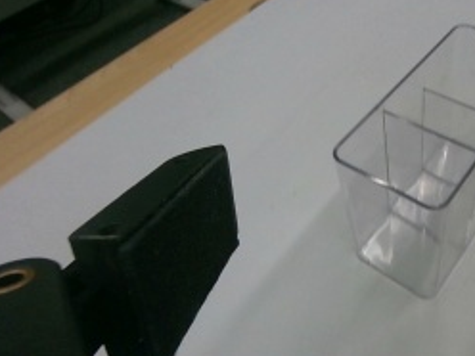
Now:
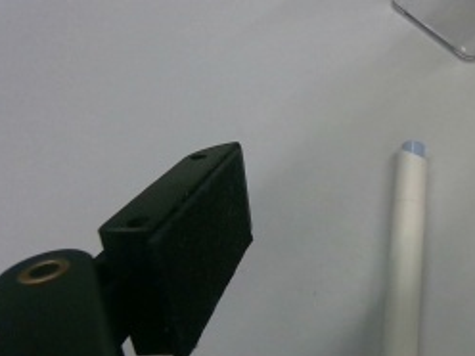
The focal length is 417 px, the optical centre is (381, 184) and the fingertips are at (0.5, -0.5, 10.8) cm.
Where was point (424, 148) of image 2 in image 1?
out of view
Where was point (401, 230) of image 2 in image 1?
out of view
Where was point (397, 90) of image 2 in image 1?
[373, 341]
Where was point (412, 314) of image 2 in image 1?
out of view
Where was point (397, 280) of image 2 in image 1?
out of view
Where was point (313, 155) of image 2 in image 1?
out of view
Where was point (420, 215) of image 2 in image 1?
out of view
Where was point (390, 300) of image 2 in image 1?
out of view
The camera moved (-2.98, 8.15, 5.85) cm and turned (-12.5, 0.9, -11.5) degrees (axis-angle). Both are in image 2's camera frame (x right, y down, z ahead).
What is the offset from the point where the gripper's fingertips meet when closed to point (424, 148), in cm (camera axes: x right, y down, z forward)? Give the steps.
In image 1: out of view, so can't triangulate
Depth ≈ 18.4 cm
Right of the camera = (x − centre x) × depth ÷ focal length = (424 − 381) × 18.4 ÷ 417 = 1.9 cm
Down from the camera = (y − centre y) × depth ÷ focal length = (148 − 184) × 18.4 ÷ 417 = -1.6 cm
Offset = (right, down, depth) − fingertips = (1.9, -1.6, 18.4) − (0.5, -0.5, 10.8) = (1.4, -1.1, 7.6) cm
Between the fingers? no
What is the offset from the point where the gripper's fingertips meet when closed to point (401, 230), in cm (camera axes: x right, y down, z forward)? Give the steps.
In image 1: out of view, so can't triangulate
Depth ≈ 16.3 cm
Right of the camera = (x − centre x) × depth ÷ focal length = (401 − 381) × 16.3 ÷ 417 = 0.8 cm
Down from the camera = (y − centre y) × depth ÷ focal length = (230 − 184) × 16.3 ÷ 417 = 1.8 cm
Offset = (right, down, depth) − fingertips = (0.8, 1.8, 16.3) − (0.5, -0.5, 10.8) = (0.3, 2.3, 5.5) cm
Between the fingers? no
